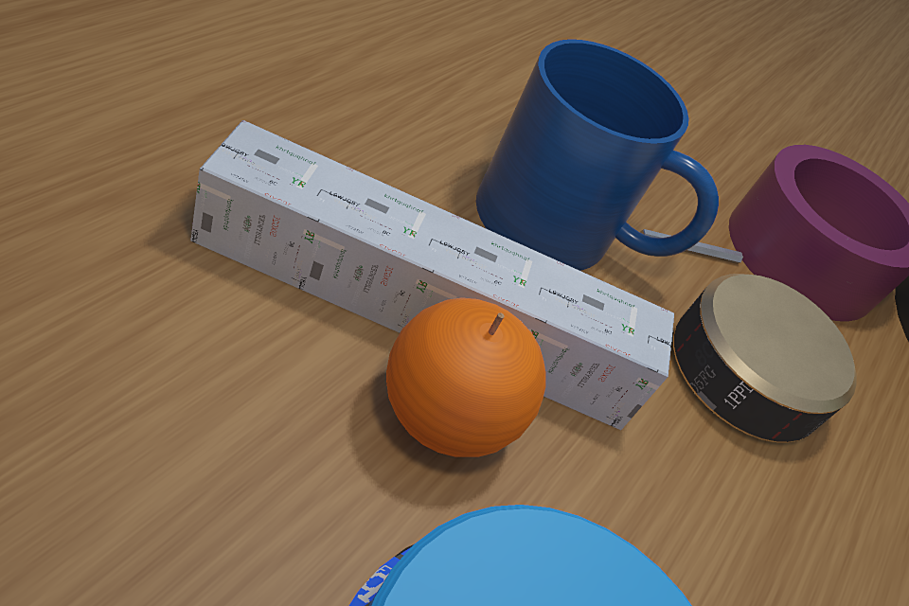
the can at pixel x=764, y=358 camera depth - 379 millimetres
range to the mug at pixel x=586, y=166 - 375 millimetres
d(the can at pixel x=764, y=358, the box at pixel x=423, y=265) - 169 millimetres
